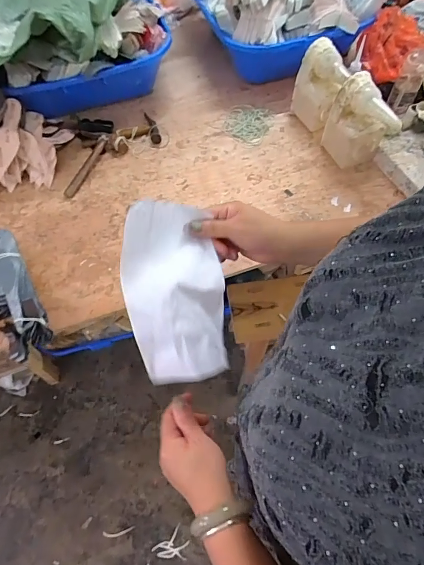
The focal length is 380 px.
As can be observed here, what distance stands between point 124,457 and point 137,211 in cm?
123.2

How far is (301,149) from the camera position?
1149mm

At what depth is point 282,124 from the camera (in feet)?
3.974

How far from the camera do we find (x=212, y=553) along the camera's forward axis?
1.198ft

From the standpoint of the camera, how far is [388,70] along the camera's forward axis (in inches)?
46.46

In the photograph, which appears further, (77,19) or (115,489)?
(115,489)

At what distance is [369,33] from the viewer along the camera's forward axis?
1.265m

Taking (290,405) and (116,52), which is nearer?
(290,405)

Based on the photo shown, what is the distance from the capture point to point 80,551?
1221 millimetres

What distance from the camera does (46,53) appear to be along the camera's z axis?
3.391ft

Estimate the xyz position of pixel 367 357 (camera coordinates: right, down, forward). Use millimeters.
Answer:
(101, 49, 245)

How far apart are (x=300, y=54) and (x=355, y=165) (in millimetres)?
407

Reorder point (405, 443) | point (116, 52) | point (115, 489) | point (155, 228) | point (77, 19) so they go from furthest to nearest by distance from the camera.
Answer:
point (115, 489), point (116, 52), point (77, 19), point (155, 228), point (405, 443)

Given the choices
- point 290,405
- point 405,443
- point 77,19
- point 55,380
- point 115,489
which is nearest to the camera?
point 405,443

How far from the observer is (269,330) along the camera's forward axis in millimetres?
1149

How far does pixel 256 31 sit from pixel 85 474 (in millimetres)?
1579

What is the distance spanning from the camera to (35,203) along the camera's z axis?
1.066 metres

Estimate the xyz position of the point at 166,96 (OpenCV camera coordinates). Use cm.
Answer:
(-15.6, -64.1, 131.7)

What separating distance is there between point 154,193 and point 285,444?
935 mm

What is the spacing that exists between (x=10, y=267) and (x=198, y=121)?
0.748m

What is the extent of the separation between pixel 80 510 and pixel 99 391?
0.415 metres

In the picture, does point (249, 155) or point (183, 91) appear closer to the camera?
point (249, 155)

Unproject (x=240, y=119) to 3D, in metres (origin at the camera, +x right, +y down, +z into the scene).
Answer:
(0.088, -0.516, 1.216)
